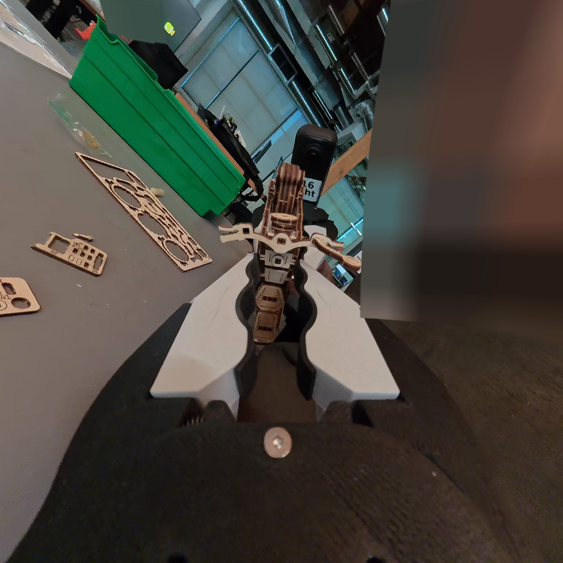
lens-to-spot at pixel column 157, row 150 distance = 15.8 inches
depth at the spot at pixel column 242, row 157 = 61.3 inches
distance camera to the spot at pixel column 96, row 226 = 8.1 inches
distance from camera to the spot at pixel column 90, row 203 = 8.6 inches
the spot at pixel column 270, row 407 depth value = 8.9 inches
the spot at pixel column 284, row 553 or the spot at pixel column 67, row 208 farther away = The spot at pixel column 67, row 208
